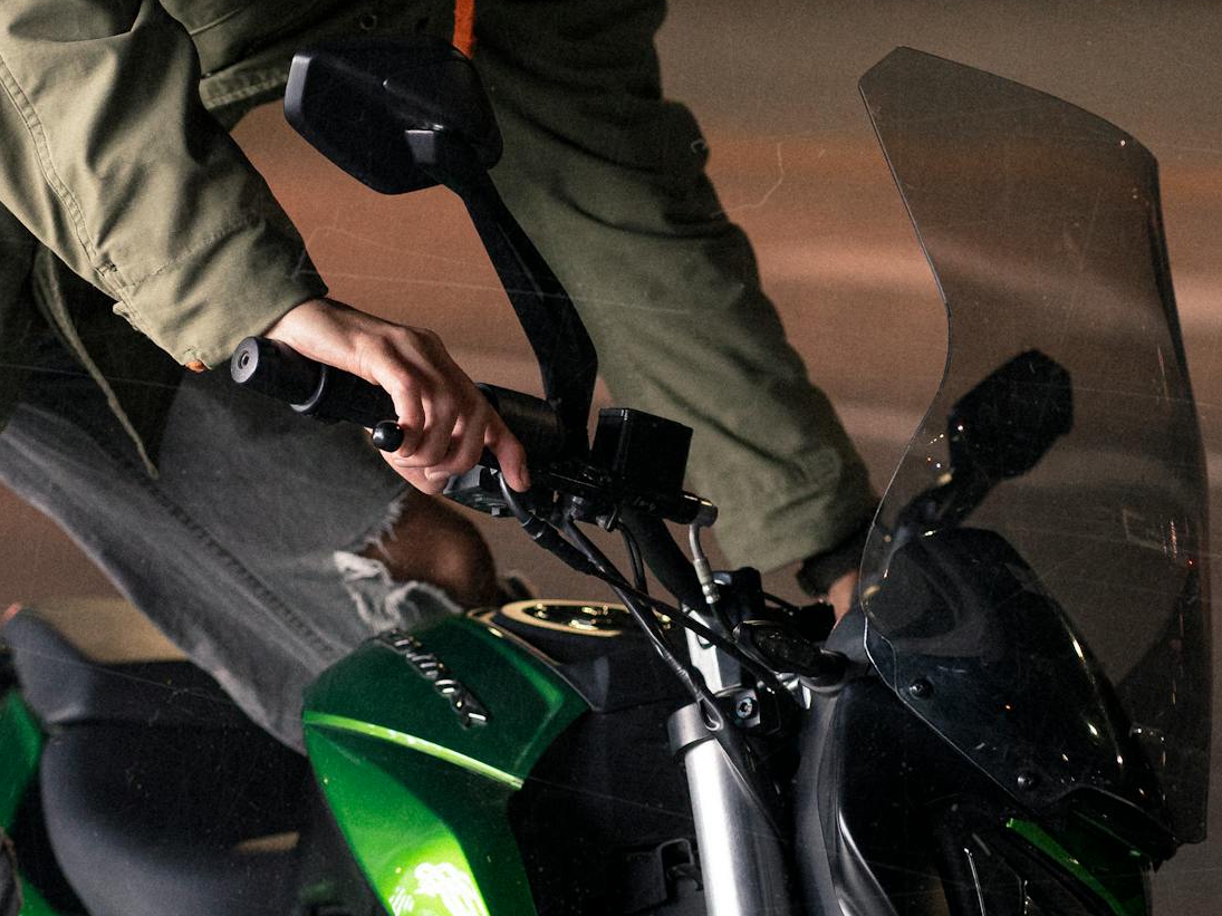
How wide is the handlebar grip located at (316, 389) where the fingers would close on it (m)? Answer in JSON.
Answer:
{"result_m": 0.03}
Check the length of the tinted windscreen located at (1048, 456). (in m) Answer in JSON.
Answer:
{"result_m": 0.41}
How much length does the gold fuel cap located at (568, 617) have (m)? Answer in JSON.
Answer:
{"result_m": 0.09}
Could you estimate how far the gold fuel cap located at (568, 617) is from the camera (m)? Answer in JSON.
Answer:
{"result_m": 2.22}
